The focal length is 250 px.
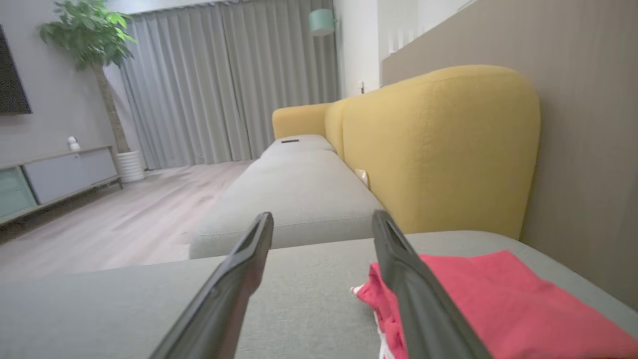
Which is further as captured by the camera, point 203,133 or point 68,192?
point 203,133

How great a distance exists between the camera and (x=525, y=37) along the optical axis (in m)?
0.567

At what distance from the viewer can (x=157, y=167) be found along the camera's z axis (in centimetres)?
375.7

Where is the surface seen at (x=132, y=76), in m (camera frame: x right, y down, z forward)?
(-2.615, -1.723, 3.339)

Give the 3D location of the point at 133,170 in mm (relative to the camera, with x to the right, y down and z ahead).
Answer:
(-2286, -351, 2978)

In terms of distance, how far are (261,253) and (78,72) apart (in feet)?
12.885

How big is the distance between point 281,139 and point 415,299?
7.811 ft

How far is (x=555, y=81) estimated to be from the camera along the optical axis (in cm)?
51.0

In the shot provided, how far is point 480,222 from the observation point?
0.595 meters

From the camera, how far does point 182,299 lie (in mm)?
334

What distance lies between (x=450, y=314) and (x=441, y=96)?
567 millimetres

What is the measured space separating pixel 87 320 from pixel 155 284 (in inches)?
3.49

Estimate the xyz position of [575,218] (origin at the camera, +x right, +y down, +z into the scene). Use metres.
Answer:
(0.542, 0.040, 0.498)

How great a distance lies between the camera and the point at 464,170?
0.548 m

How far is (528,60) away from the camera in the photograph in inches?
22.40

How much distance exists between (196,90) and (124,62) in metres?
1.026

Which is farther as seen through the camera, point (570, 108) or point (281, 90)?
point (281, 90)

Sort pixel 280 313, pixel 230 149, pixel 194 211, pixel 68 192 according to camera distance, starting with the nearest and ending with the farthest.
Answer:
pixel 280 313 → pixel 194 211 → pixel 68 192 → pixel 230 149

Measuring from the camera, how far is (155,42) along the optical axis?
3.227 m

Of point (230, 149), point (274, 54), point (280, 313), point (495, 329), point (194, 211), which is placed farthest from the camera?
point (230, 149)

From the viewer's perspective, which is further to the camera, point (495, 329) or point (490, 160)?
point (490, 160)

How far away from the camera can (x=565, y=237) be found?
52.0 centimetres

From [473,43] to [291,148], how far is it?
1.207 meters
